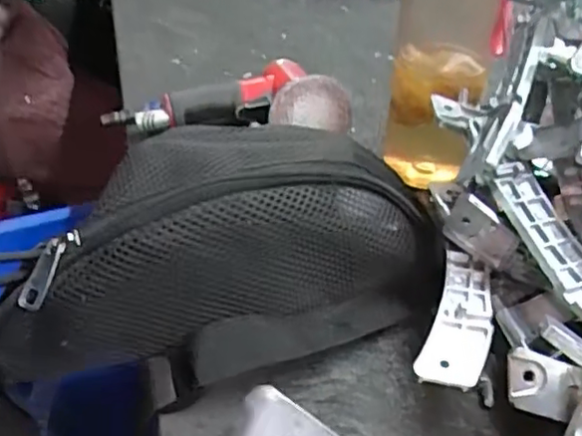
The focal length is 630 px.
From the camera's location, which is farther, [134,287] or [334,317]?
[334,317]

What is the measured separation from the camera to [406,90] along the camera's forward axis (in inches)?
18.01

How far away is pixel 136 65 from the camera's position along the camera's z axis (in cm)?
69.2

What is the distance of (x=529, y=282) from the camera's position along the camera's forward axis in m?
0.351

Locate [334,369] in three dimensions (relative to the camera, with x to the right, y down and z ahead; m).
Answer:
(0.024, 0.084, 0.350)

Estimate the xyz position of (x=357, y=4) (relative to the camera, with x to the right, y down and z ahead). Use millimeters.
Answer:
(88, -282, 830)

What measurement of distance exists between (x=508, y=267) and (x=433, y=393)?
82 mm

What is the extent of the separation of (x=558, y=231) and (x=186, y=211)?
0.631 ft

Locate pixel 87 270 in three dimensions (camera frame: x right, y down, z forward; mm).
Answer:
(-102, 26, 320)

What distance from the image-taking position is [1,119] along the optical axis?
3.015ft

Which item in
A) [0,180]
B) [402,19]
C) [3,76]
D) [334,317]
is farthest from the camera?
[0,180]

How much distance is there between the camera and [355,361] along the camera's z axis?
0.355 metres

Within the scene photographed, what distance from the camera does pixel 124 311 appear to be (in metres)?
0.339

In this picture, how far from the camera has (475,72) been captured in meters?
0.443

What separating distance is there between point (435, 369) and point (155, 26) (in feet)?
1.988

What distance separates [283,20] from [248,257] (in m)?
0.538

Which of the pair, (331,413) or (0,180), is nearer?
(331,413)

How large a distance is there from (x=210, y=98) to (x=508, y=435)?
0.367 m

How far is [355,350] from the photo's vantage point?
1.177 ft

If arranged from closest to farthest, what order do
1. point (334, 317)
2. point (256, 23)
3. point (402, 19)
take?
point (334, 317) → point (402, 19) → point (256, 23)

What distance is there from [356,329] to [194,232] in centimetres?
11.1

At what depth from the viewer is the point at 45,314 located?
12.97 inches

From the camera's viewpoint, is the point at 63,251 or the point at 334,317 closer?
the point at 63,251
